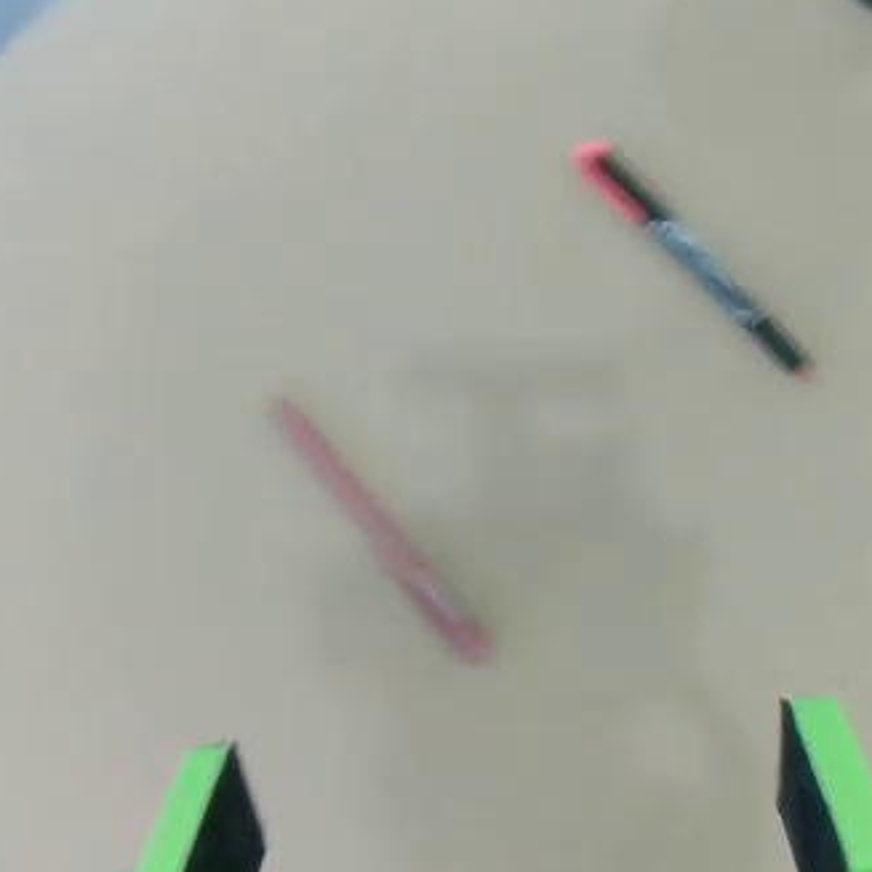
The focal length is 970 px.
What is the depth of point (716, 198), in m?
0.409
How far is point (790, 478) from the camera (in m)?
0.410
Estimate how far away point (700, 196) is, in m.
0.410
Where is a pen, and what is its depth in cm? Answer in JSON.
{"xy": [606, 169], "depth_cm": 40.5}
